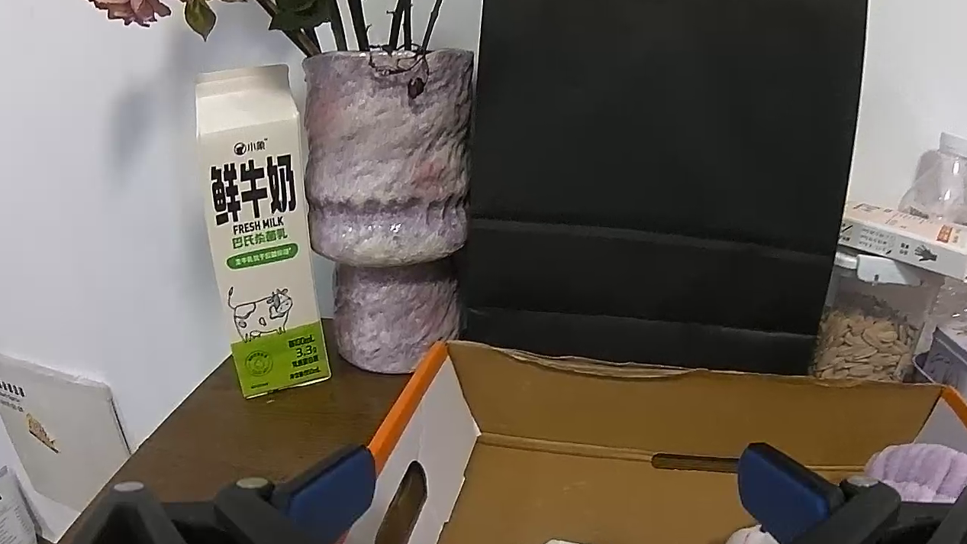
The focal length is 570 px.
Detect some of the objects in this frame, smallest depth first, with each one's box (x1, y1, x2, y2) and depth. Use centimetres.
1. milk carton: [196, 65, 330, 397], 32.6 cm
2. stone flower vase: [304, 50, 474, 373], 35.4 cm
3. clear plastic food jar: [811, 251, 943, 382], 39.7 cm

